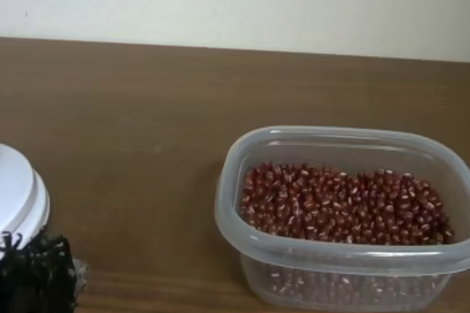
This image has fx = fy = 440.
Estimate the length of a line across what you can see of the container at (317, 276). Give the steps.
True span ≈ 12.1 cm
Opposite edges: (350, 311), (358, 129)
Span in pixels = √((358 - 350)² + (311 - 129)²) = 182 px
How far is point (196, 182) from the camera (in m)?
0.371
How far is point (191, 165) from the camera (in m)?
0.389
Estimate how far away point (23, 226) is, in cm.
28.4
